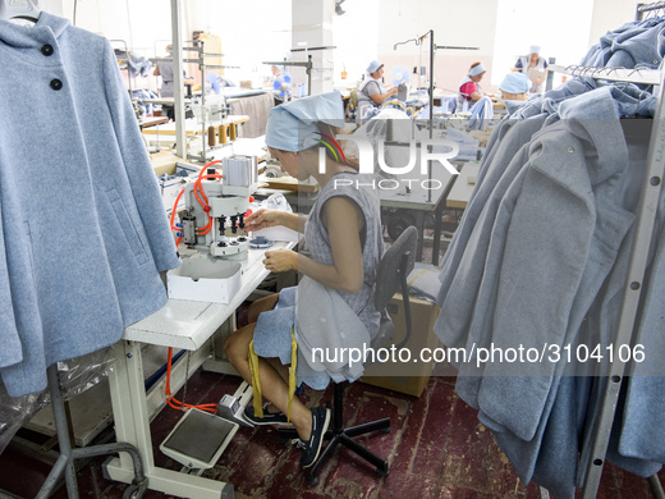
Estimate depth: the blue hair net cap at (x=303, y=120). Give it in m. Leave out the unit. Answer: 2.04
I need to know if the seated female worker at (x=320, y=274) is closer than 0.9 m to the camera. Answer: Nope.
How far off is the cardboard box at (x=416, y=343) from whoever took this picture, in m? Leave out the unit. Answer: 2.71
If you measured straight from the blue hair net cap at (x=303, y=120) to the seated female worker at (x=320, y=274) with a ruler, what would you get, in m? Leave out the unit. Answer: 0.48
What's the camera depth reading for the point at (x=508, y=410), in m? Leave out the unit. Answer: 1.64
Estimate how far from the lens the black and white shoe at (x=315, y=436) is. Give it in m. Leave out the unit. Answer: 2.28
